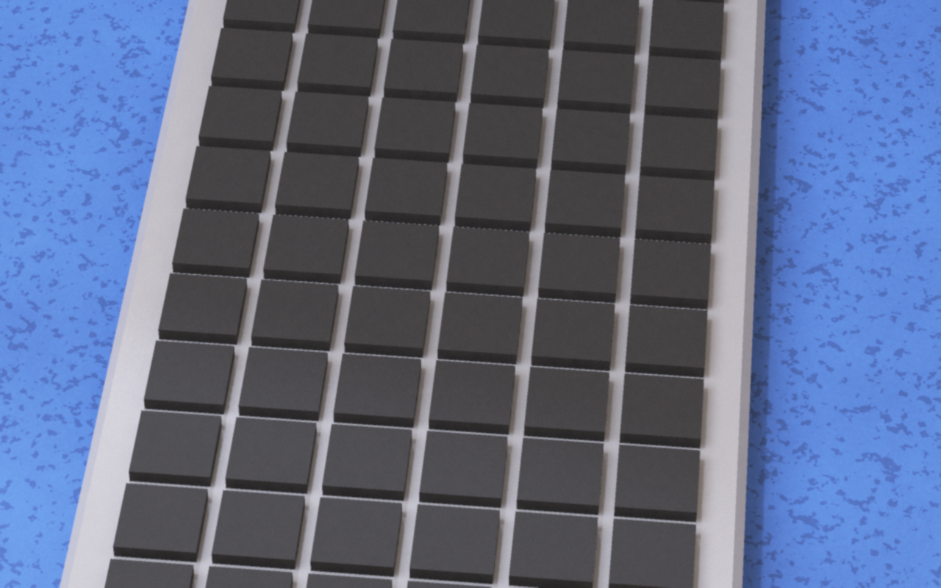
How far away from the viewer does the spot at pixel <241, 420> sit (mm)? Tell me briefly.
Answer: Seen from the camera, the spot at pixel <241, 420> lies at a depth of 661 mm.
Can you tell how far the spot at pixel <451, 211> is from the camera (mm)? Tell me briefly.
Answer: The range from the camera to the spot at pixel <451, 211> is 706 mm.
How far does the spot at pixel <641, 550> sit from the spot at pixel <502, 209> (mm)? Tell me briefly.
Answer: Straight-line distance, the spot at pixel <502, 209> to the spot at pixel <641, 550>: 96 mm.
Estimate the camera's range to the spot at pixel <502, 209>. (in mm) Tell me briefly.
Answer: Seen from the camera, the spot at pixel <502, 209> lies at a depth of 702 mm.
